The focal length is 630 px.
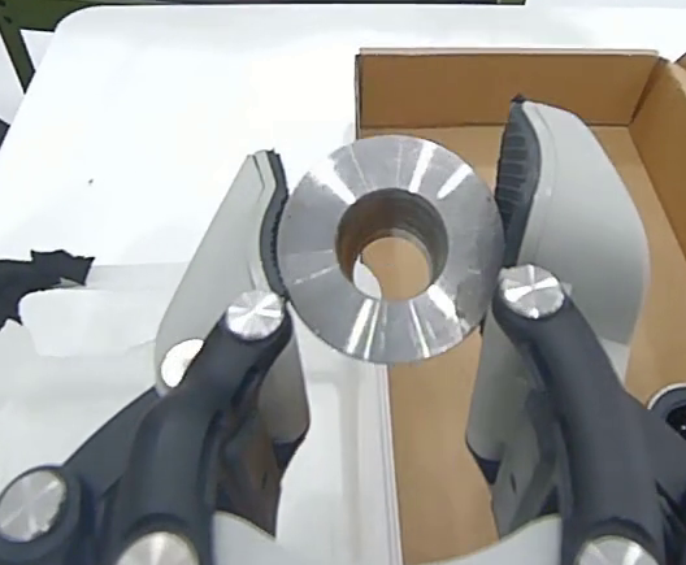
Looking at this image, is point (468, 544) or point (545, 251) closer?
point (545, 251)

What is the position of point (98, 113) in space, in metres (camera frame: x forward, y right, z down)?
(0.462, -0.182, -0.123)

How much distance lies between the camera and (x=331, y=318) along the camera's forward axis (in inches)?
4.28

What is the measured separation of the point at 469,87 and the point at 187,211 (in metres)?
0.204

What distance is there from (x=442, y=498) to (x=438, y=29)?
37.6cm

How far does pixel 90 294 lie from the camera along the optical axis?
10.82 inches

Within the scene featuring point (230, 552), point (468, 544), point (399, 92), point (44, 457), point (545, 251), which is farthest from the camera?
point (399, 92)

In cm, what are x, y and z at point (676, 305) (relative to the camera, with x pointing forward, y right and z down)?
(35.7, 19.5, 1.7)

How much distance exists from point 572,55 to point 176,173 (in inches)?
11.03

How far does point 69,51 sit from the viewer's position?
0.501 metres

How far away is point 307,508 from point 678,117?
0.317m

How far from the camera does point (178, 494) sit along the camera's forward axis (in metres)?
0.073

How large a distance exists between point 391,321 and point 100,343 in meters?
0.235

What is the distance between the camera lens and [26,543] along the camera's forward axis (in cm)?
7.7

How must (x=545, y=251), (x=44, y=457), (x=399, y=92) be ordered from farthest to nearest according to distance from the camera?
(x=399, y=92) > (x=44, y=457) > (x=545, y=251)

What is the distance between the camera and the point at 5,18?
788mm

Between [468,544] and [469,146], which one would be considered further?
[469,146]

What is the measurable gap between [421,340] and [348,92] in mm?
394

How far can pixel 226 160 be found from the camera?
17.12 inches

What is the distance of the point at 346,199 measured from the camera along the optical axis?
112 mm

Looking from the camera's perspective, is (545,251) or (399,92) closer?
(545,251)

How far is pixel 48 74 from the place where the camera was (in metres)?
0.486

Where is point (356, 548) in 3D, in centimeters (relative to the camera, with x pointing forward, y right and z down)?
(30.3, 0.6, 11.7)
